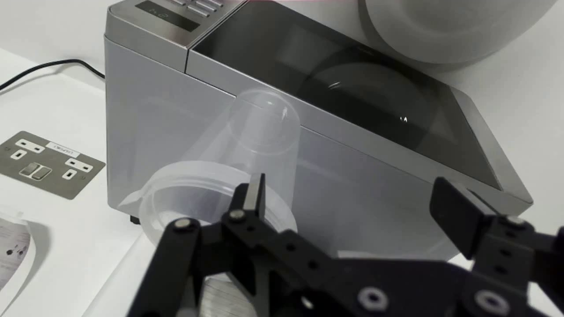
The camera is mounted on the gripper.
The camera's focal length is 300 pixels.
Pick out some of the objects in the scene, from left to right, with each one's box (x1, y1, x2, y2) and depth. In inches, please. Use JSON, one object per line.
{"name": "metal wall socket", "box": [0, 131, 105, 199], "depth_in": 18.8}
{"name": "silver microwave", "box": [105, 0, 533, 259], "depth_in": 11.2}
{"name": "white round object", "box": [365, 0, 556, 63], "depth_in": 16.9}

